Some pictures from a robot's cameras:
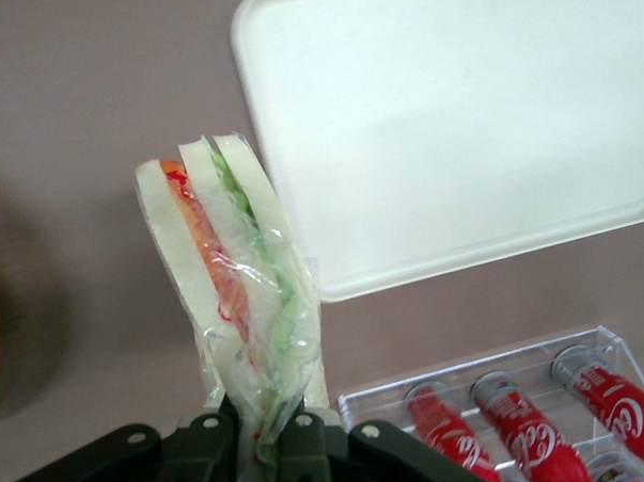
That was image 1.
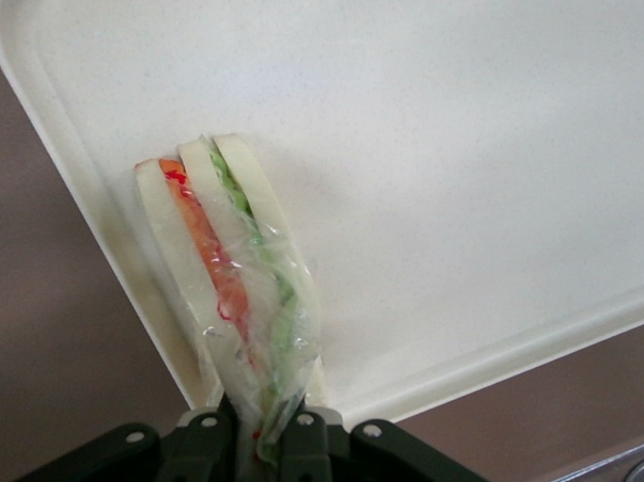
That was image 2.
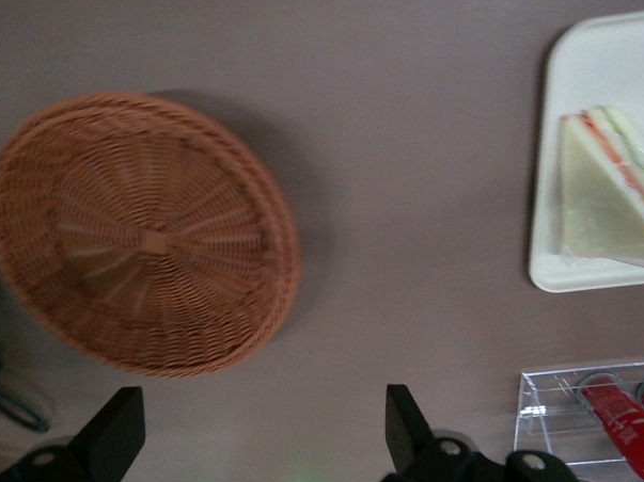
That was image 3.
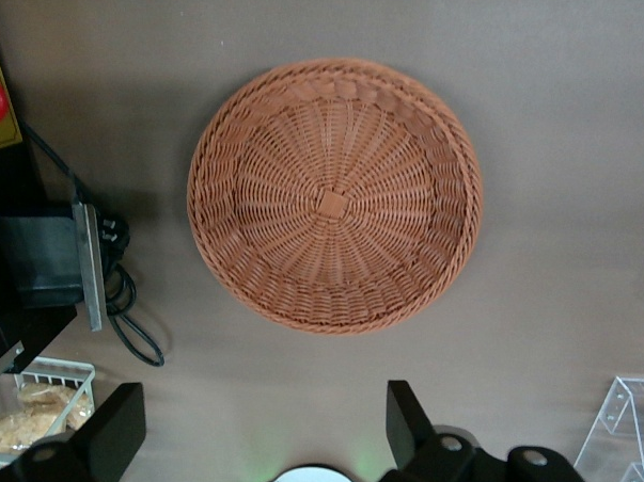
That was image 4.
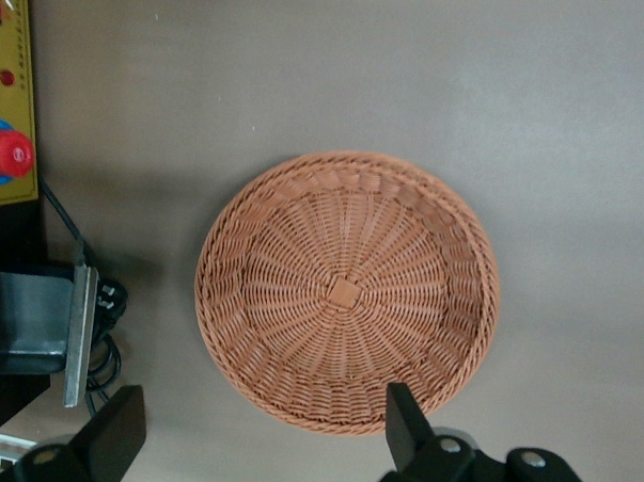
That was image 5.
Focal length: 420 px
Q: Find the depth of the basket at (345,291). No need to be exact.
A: 435 mm.
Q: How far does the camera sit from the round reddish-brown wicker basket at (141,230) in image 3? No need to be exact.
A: 418 mm.
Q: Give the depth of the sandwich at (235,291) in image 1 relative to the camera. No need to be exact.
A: 145 mm.
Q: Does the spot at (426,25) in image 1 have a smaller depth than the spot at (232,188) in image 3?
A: Yes.
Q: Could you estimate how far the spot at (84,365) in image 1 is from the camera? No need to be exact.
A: 397 mm.
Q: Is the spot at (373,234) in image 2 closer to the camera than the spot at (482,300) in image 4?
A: Yes.
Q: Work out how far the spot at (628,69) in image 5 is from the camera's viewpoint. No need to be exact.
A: 387 mm.
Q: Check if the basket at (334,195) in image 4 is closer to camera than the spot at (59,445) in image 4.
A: No.
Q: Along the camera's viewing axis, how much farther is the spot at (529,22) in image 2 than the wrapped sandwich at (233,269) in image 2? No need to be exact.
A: 53 mm.
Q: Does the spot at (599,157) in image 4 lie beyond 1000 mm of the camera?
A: No.
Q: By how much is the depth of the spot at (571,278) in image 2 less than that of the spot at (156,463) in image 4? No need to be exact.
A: 442 mm.
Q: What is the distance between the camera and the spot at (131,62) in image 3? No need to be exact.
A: 369 mm.
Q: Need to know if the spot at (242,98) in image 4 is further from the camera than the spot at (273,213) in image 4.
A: No.
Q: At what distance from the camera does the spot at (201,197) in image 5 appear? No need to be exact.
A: 437 mm.
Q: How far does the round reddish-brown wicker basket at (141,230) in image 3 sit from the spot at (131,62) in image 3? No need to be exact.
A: 157 mm.
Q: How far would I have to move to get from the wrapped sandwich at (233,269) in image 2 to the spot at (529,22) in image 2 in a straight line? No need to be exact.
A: 182 mm.
